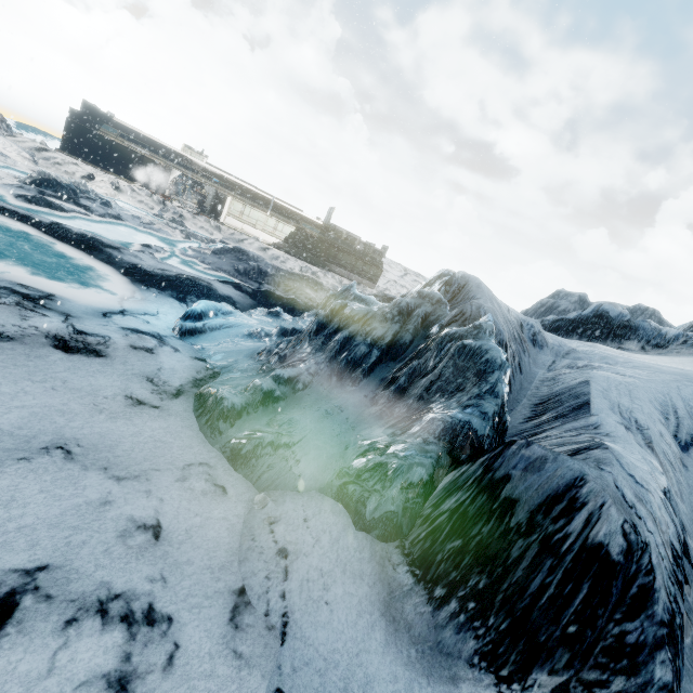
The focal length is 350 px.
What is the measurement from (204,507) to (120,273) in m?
11.3

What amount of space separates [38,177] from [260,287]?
1287cm

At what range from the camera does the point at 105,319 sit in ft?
29.4

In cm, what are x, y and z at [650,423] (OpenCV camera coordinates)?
(582, 148, 664)

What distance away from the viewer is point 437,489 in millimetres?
5289

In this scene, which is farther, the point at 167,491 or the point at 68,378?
the point at 68,378

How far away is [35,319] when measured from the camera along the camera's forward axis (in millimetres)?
7332

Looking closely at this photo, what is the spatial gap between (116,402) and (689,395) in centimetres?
1302

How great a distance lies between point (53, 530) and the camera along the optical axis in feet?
13.1

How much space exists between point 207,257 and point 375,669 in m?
21.9

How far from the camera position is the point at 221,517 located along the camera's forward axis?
5.21m

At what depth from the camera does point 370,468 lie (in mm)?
5582

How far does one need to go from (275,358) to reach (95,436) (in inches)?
155

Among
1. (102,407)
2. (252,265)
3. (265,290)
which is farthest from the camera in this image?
(252,265)

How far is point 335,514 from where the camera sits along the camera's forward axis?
5.42 meters

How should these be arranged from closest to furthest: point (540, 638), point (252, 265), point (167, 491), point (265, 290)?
point (540, 638) → point (167, 491) → point (265, 290) → point (252, 265)

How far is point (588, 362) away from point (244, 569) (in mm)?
10396

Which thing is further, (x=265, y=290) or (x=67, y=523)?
(x=265, y=290)

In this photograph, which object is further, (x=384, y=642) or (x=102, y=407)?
(x=102, y=407)

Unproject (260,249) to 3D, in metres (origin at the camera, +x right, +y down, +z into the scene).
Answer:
(-8.25, -9.29, 33.22)

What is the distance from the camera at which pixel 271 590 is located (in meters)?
4.38

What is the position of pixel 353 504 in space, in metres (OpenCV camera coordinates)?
(0.11, 2.49, 5.48)

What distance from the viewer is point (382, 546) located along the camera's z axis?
5172 mm
